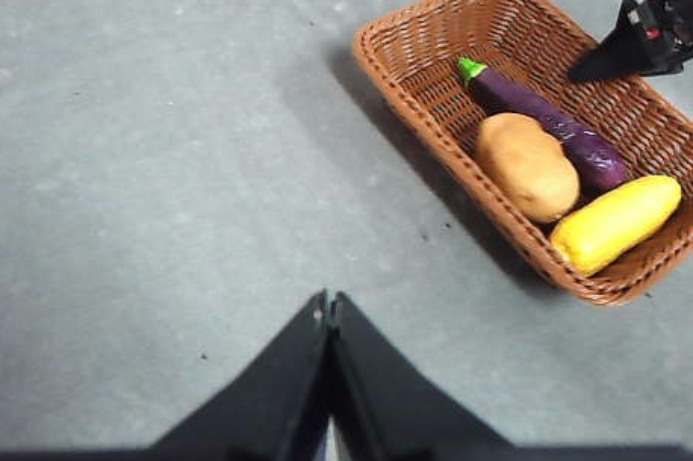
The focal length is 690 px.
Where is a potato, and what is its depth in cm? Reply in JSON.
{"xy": [528, 168], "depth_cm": 50.7}
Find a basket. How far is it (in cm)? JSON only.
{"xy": [431, 46], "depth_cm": 61.1}
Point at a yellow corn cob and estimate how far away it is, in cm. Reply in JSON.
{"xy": [616, 222], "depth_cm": 49.5}
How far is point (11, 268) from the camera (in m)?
0.448
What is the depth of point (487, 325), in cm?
49.6
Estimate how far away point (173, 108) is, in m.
0.556
